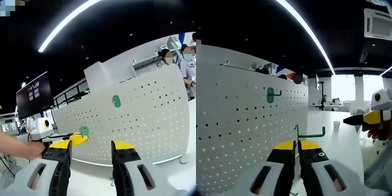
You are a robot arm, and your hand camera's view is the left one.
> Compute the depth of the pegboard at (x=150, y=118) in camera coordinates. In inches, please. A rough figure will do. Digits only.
10
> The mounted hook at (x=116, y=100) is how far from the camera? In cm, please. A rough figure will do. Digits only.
31
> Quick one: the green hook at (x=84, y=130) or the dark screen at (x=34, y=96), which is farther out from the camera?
dark screen
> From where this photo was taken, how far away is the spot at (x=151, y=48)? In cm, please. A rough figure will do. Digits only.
206
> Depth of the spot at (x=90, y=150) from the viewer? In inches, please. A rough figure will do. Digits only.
15
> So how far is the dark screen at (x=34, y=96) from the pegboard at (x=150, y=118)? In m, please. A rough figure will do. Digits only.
0.92
